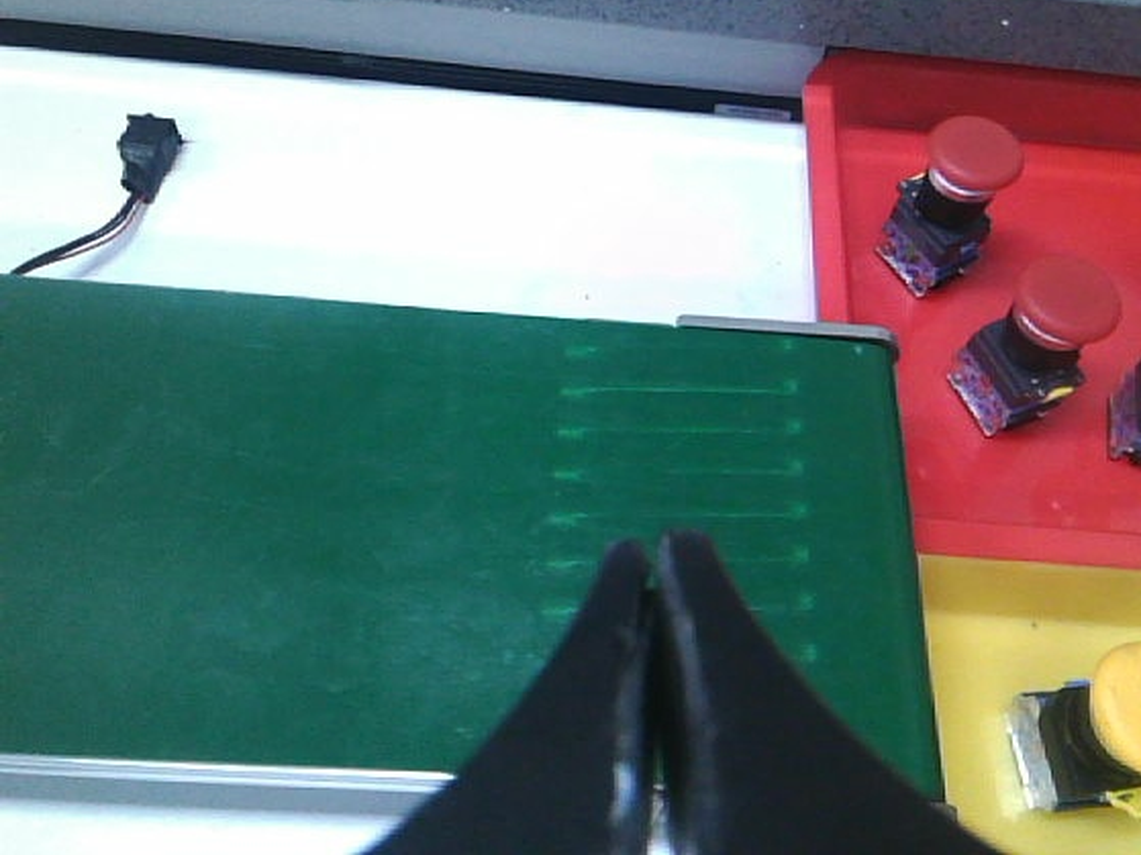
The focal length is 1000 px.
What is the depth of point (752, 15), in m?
0.44
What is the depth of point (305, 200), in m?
0.45
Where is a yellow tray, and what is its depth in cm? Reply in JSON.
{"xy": [1013, 629], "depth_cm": 37.0}
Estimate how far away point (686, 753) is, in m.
0.07
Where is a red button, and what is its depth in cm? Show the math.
Pixel: (976, 156)
Opposite edges: (929, 155), (1021, 155)
Size in the image = 1021 − 929 = 92 px
Actual size ≈ 3.5 cm
Distance from the camera = focal length × actual size ÷ size in the image = 1000 × 3.5 ÷ 92 = 38.0 cm
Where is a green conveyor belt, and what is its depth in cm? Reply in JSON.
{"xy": [307, 529], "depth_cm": 29.9}
